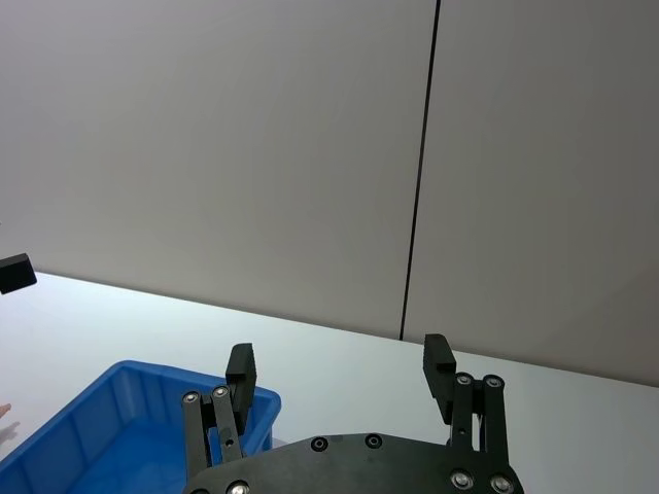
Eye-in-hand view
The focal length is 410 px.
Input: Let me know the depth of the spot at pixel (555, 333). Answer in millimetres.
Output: Roughly 510 mm from the viewpoint.
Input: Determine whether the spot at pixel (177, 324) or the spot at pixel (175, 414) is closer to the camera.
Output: The spot at pixel (175, 414) is closer to the camera.
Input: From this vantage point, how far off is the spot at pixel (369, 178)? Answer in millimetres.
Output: That's 510 mm.
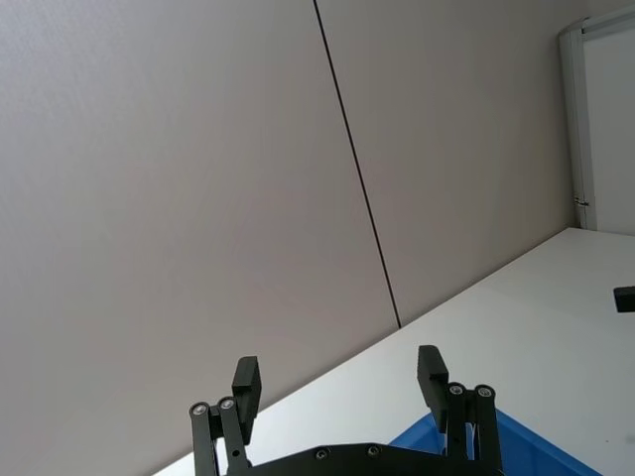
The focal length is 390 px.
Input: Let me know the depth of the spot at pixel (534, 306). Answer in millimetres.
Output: Roughly 560 mm from the viewpoint.
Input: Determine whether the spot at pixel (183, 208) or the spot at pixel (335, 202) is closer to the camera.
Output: The spot at pixel (183, 208) is closer to the camera.
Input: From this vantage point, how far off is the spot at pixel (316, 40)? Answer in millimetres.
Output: That's 489 mm.
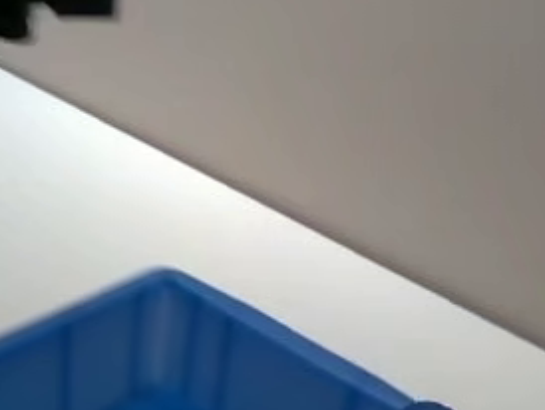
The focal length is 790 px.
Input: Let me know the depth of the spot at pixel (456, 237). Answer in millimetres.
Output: Roughly 569 mm from the viewpoint.
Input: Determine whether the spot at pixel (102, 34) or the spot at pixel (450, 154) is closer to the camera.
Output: The spot at pixel (450, 154) is closer to the camera.
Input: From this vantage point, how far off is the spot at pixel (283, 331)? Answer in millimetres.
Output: That's 380 mm.
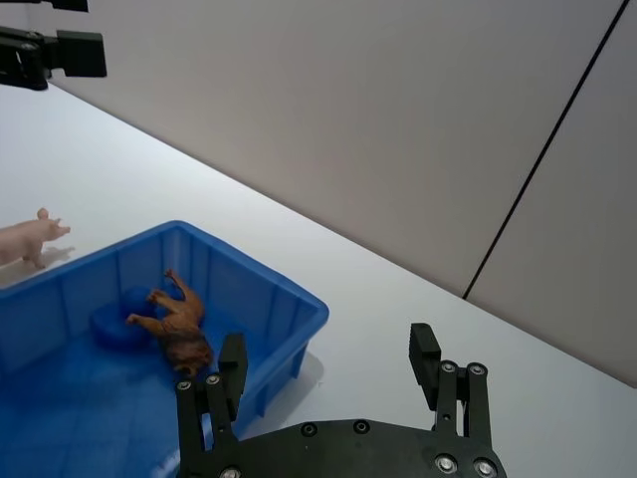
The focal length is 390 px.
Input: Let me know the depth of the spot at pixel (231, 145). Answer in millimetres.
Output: Roughly 625 mm from the viewpoint.
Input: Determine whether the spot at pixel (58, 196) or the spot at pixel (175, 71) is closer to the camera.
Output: The spot at pixel (58, 196) is closer to the camera.
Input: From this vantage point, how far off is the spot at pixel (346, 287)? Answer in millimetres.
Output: That's 465 mm.
